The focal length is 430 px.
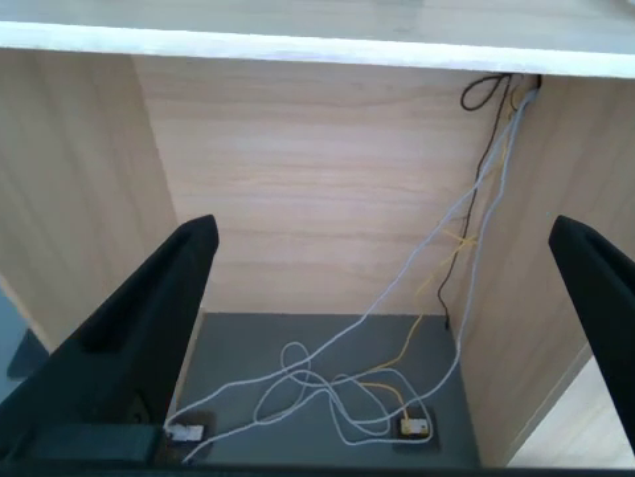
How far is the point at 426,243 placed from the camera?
113.9cm

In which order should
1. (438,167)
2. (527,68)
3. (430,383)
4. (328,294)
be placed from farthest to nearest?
(328,294), (430,383), (438,167), (527,68)

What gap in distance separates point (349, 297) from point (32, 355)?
92.1cm

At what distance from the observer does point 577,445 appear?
85.7 centimetres

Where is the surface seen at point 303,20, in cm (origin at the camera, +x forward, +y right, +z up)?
(37.0, -1.0, 18.1)

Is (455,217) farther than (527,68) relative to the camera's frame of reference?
Yes

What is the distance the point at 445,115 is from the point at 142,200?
65.0 cm

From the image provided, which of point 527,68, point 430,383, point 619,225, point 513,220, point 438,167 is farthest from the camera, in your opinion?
point 430,383

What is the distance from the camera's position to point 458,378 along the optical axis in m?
1.189

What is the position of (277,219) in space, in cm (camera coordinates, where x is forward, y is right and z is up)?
(111.3, -9.5, 4.8)

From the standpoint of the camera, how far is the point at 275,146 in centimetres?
97.5

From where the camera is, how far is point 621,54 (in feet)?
1.097

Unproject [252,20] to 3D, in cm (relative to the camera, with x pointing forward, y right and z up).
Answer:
(36.6, -5.2, 17.7)

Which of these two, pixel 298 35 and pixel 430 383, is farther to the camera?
pixel 430 383

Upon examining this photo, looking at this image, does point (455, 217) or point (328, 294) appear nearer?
point (455, 217)

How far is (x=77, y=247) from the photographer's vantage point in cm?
72.2

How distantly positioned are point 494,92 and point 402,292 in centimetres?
61.7

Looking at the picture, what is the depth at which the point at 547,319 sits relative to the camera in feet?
2.487

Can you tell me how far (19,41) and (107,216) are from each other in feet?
1.577

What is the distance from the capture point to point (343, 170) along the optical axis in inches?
39.74

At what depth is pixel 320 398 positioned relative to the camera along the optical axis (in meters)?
1.175

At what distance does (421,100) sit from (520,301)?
45.9cm

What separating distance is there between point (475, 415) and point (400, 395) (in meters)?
0.200
